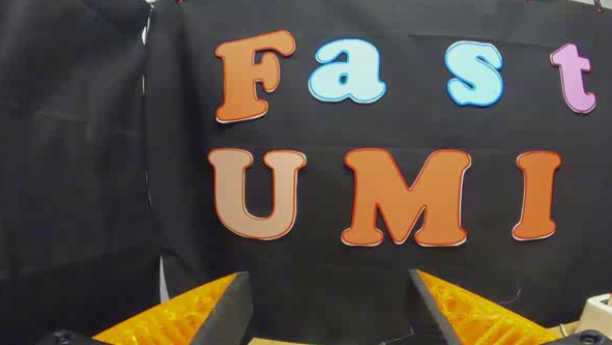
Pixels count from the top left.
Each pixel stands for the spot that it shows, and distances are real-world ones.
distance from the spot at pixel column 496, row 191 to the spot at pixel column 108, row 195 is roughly 113.5 centimetres
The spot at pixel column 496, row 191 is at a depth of 84.6 centimetres.
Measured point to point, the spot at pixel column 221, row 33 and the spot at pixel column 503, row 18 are 99.9 centimetres apart.
